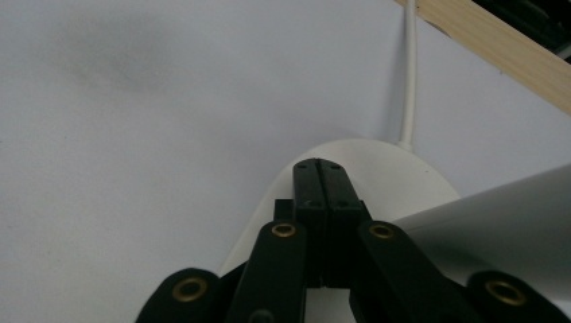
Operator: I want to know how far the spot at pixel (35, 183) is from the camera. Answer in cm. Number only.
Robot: 12.3
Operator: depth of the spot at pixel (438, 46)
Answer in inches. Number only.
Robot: 8.0
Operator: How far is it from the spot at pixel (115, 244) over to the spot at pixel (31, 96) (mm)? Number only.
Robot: 83
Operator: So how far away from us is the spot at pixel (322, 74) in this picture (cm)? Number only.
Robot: 17.5
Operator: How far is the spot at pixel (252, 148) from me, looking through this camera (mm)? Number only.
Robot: 148
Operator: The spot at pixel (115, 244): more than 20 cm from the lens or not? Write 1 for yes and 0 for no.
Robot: 0
